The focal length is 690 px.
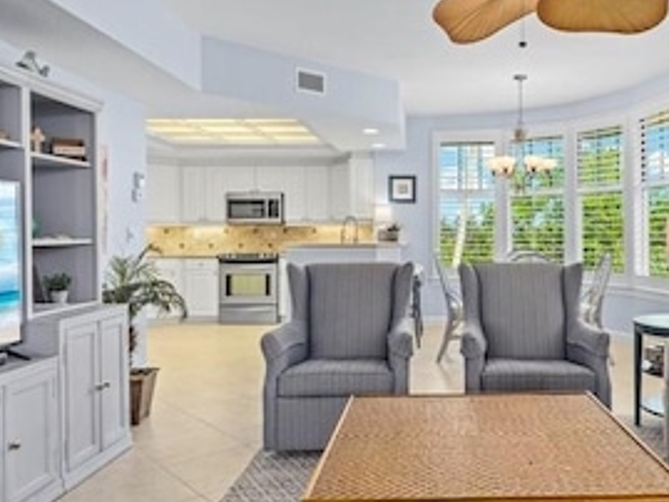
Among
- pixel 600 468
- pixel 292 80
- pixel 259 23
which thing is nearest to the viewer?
pixel 600 468

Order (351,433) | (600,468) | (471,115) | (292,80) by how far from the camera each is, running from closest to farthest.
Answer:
1. (600,468)
2. (351,433)
3. (292,80)
4. (471,115)

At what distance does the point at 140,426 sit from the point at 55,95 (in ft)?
6.71

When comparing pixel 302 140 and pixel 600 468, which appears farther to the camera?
pixel 302 140

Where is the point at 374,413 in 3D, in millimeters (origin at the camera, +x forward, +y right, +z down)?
(2657, 173, 620)

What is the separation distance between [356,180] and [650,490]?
6.83m

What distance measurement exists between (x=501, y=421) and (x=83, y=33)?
2.82 metres

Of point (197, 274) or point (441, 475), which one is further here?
point (197, 274)

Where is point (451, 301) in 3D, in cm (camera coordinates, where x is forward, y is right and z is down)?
(611, 109, 46)

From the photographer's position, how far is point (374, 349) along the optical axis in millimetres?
3985

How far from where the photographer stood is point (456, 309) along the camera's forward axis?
19.9 feet

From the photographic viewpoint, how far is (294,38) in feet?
16.7

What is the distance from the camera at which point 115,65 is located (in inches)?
172

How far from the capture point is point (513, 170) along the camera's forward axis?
6534 millimetres

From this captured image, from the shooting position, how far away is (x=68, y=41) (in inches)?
152

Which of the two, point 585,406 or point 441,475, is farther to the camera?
point 585,406

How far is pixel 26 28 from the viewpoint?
3.65 m

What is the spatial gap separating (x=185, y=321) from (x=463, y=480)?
7588 mm

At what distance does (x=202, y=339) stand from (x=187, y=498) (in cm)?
466

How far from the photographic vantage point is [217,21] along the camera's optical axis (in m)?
4.78

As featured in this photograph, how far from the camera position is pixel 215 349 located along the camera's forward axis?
718 cm

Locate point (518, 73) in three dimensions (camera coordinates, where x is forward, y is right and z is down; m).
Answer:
(5.89, 1.66, -1.58)

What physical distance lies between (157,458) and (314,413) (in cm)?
86
